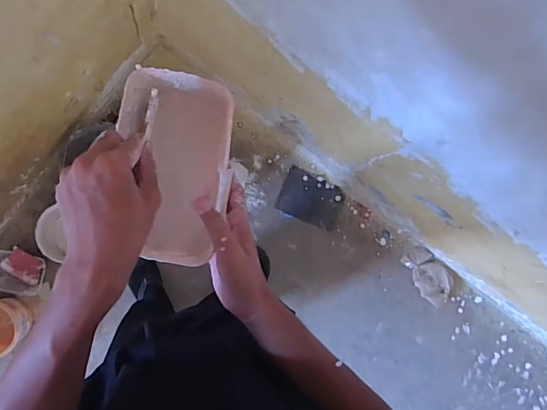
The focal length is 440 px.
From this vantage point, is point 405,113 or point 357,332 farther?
point 357,332

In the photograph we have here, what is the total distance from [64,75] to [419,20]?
0.845 m

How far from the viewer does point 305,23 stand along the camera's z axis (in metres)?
0.907

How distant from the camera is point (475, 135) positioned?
0.861 m

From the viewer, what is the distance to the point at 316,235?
1.584m

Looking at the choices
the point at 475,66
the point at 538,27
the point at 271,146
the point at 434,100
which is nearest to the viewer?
the point at 538,27

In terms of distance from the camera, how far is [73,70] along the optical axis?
3.658ft

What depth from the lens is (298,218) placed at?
1.581m

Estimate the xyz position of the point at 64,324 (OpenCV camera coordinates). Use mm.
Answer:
(-166, 95, 334)

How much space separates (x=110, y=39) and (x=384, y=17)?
77.3cm

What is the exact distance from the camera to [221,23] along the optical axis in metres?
1.132

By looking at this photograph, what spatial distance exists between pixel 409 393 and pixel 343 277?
0.498 meters

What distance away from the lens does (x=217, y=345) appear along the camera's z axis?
50.7 centimetres

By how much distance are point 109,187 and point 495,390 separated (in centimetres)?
187.3

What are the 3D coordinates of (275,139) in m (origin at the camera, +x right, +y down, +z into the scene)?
(0.001, -0.225, 1.562)

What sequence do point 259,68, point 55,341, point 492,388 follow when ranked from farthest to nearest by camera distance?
point 492,388
point 259,68
point 55,341

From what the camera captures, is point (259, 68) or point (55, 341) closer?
point (55, 341)

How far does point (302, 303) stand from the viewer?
1571 millimetres

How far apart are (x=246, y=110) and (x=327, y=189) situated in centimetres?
40.8

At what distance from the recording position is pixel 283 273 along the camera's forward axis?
1565 mm

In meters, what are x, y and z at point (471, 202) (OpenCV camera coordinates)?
(0.480, -0.004, 1.107)

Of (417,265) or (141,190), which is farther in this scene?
(417,265)

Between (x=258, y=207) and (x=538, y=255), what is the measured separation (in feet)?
2.763
